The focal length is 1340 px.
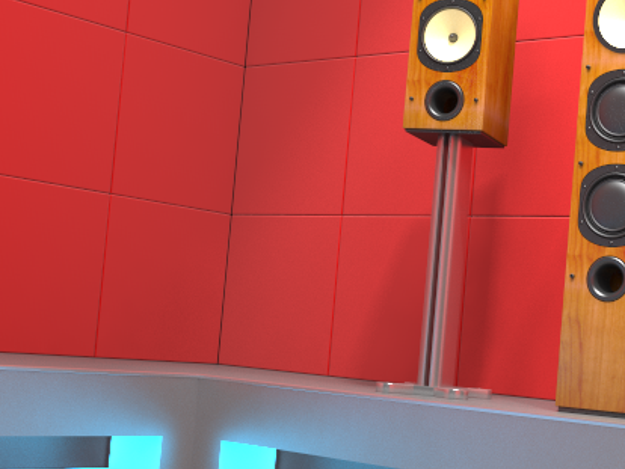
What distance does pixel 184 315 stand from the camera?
14.3 ft

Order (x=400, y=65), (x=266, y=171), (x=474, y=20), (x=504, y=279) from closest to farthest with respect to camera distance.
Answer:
(x=474, y=20), (x=504, y=279), (x=400, y=65), (x=266, y=171)

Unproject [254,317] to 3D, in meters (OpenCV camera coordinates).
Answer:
(-0.19, 0.27, 4.38)

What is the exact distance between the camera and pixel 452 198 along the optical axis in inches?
128

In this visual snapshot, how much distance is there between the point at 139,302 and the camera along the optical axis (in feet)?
13.9

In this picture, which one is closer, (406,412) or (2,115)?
(406,412)

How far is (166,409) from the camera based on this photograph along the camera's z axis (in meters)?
3.28

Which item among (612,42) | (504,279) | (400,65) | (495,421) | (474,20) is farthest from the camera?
(400,65)

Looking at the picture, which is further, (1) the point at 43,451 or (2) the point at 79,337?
(2) the point at 79,337

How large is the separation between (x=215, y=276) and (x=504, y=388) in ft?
3.94

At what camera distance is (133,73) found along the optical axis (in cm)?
421

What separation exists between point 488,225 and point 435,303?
0.61 m

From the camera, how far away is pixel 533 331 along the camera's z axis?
3622mm

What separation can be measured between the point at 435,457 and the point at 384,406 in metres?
0.18

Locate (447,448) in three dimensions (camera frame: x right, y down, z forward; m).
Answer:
(0.28, 0.45, 2.80)

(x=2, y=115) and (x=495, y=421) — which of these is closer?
(x=495, y=421)

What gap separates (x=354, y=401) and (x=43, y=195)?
1.41 m

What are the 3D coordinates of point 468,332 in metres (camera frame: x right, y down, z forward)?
(0.44, 0.28, 3.77)

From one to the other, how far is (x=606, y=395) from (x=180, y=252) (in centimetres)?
188

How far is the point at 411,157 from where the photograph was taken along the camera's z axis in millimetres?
3998

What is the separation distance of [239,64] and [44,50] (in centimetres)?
76

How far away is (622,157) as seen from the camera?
2.86m

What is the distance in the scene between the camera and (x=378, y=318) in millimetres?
4014
